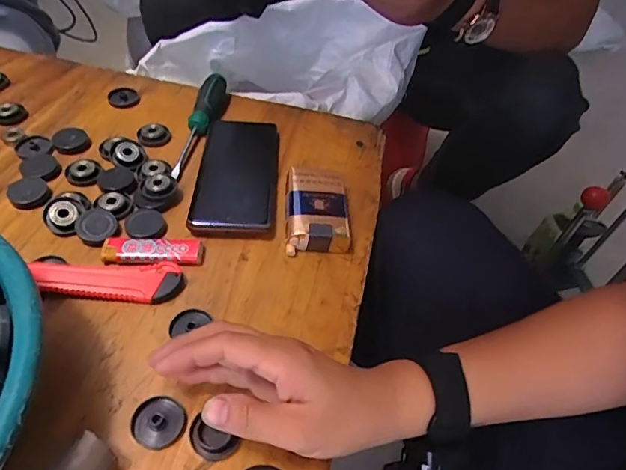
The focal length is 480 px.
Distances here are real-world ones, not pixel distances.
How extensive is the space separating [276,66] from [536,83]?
0.400 metres

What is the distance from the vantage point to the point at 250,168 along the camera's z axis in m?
0.486

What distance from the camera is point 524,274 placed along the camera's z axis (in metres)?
0.452

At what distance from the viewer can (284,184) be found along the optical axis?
46.6 centimetres

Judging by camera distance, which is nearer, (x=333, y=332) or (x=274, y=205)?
(x=333, y=332)

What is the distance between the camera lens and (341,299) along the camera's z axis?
398mm

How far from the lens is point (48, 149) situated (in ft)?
1.588

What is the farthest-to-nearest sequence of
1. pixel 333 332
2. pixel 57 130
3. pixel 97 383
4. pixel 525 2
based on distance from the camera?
pixel 525 2 > pixel 57 130 > pixel 333 332 > pixel 97 383

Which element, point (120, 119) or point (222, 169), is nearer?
point (222, 169)

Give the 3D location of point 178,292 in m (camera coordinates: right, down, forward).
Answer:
(-0.107, 0.045, 0.382)

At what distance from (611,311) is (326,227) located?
21.8cm

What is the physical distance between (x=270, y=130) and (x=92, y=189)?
0.633 ft

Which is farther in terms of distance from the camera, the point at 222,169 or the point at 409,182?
the point at 409,182

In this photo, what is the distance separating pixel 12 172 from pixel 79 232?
4.71 inches

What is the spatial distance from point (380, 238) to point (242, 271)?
12.8 centimetres

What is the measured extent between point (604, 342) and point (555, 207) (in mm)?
1688

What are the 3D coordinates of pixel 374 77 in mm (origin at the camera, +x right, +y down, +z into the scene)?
(86, -219, 670)

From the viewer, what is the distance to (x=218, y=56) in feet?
2.439

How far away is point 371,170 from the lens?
0.512 meters

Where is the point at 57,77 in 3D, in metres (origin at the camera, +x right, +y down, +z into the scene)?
(-0.305, -0.188, 0.574)

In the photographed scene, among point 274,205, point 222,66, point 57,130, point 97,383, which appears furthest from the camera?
point 222,66

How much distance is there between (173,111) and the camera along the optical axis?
1.779 ft

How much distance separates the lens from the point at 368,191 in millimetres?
485
